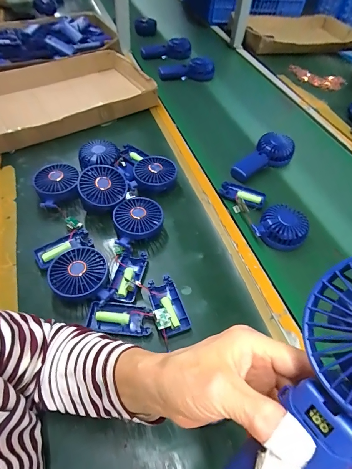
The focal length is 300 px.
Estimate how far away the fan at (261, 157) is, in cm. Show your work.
Edges: (288, 136), (243, 182)
Real size: about 15.0 cm
Size in the image = sqrt((288 - 243)^2 + (182 - 136)^2) = 64 px
Depth = focal length * real size / size in the image = 300 * 15.0 / 64 = 70.3 cm
